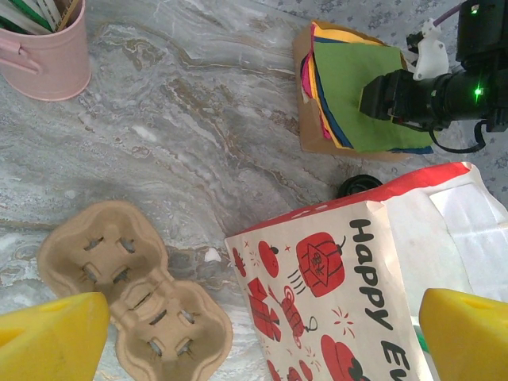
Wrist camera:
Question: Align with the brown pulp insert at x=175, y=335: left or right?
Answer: left

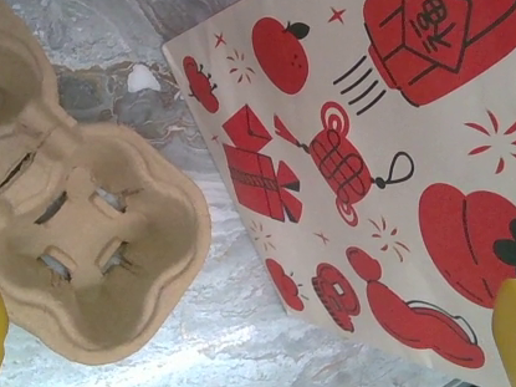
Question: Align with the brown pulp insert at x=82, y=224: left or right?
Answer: left

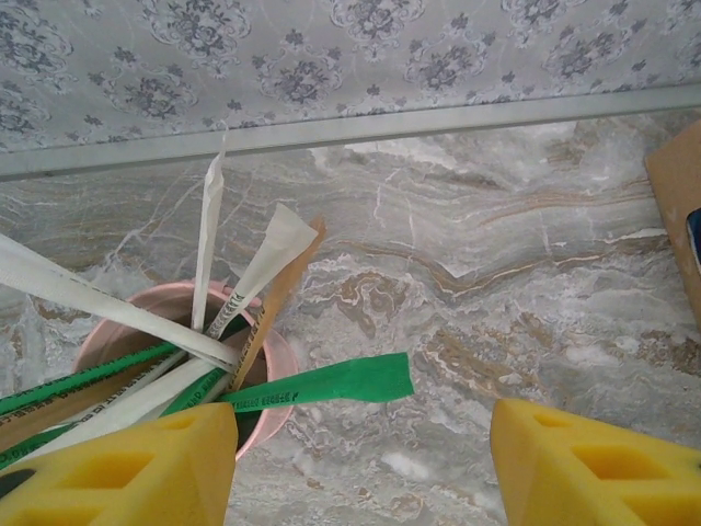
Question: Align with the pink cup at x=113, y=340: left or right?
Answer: left

